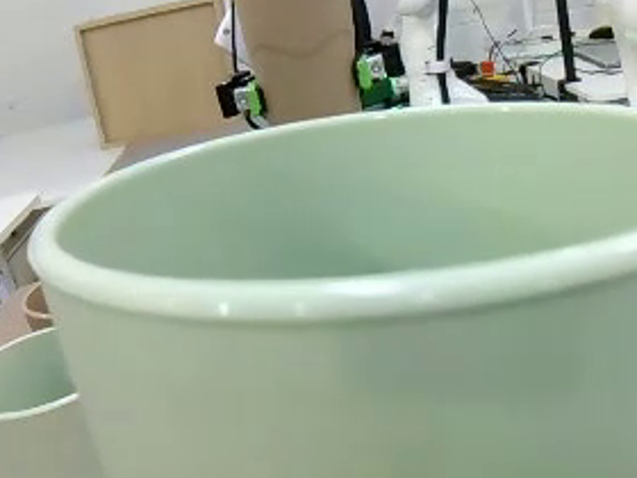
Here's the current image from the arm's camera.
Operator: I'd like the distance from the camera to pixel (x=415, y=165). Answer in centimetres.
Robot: Depth: 11.9 cm.
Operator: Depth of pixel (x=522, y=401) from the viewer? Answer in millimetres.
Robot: Maybe 61 mm.
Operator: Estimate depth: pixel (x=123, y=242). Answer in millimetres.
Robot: 100 mm.
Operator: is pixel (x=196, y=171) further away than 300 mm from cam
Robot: Nope
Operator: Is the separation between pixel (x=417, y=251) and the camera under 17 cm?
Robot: Yep
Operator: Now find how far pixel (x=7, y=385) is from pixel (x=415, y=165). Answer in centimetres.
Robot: ~31.5 cm
